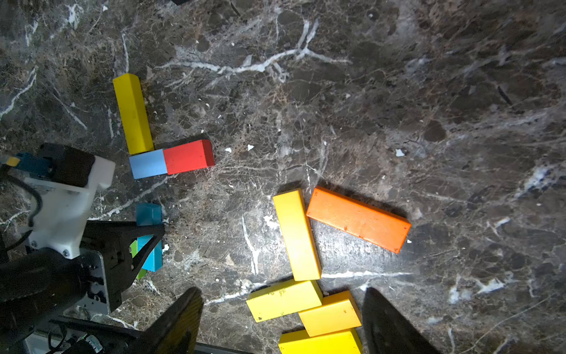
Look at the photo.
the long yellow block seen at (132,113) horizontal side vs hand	Left.
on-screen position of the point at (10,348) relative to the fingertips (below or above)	Below.
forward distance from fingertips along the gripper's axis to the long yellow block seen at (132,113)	0.191 m.
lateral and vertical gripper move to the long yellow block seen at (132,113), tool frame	0.186 m left, 0.048 m up.
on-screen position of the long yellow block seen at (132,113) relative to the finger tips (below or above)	Above.
